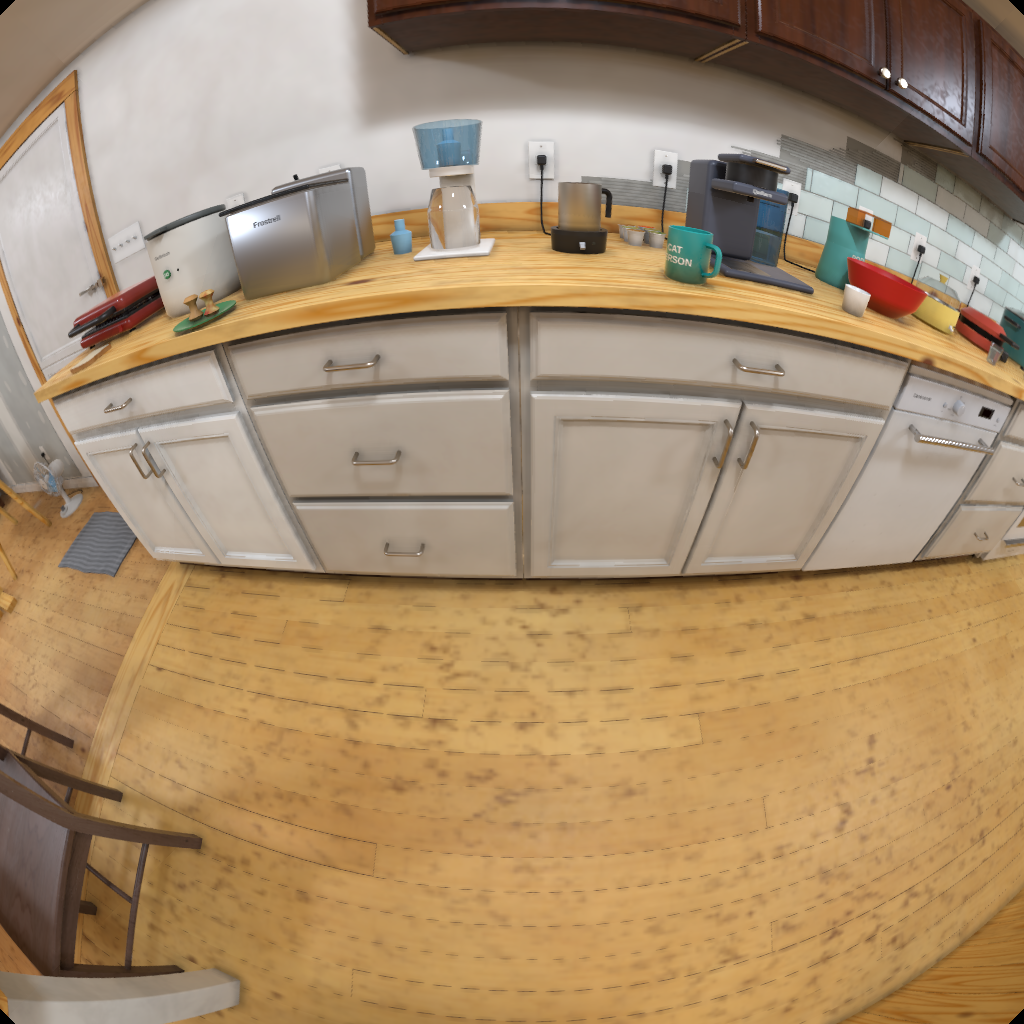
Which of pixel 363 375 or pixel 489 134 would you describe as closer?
pixel 363 375

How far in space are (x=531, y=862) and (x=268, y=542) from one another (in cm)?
109.6

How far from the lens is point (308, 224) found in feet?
2.029

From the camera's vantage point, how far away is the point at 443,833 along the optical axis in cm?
79.9

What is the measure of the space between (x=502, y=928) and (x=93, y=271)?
2.547m

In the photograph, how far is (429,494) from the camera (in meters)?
0.957

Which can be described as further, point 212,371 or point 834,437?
point 834,437

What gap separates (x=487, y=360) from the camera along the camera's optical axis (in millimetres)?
716

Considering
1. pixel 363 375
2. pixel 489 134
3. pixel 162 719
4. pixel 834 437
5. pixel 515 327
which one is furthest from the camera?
pixel 162 719

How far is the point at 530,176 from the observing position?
3.063ft

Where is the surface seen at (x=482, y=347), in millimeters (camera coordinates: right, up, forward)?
(-50, 282, 699)

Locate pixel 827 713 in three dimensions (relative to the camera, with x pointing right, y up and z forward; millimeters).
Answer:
(917, -586, 917)

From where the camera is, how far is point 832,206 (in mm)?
848

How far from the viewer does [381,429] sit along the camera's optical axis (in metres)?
0.824

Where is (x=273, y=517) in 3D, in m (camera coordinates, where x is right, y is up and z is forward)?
(-0.633, -0.015, 1.021)

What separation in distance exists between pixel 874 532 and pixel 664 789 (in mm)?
1003

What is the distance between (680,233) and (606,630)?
101.3 centimetres

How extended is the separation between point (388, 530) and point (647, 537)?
2.126 ft

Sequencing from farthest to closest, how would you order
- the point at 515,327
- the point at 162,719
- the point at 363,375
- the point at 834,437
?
the point at 162,719 → the point at 834,437 → the point at 363,375 → the point at 515,327

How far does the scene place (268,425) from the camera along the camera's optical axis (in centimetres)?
81.4

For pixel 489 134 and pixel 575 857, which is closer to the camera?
pixel 575 857

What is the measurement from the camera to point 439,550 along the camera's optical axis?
42.75 inches

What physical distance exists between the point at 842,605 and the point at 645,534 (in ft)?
2.862
